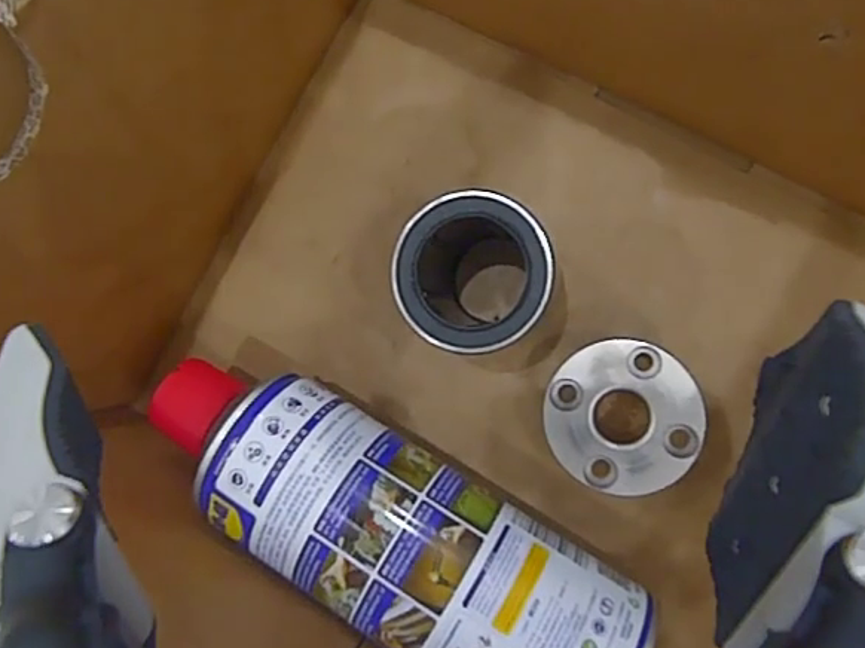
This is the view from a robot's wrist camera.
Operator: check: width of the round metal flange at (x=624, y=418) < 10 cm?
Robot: yes
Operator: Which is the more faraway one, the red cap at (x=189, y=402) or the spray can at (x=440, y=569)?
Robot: It would be the red cap.
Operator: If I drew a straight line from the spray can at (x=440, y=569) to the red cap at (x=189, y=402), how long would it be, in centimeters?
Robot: Roughly 11.1 cm.
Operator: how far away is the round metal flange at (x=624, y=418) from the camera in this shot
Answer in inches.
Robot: 10.0 in or so.
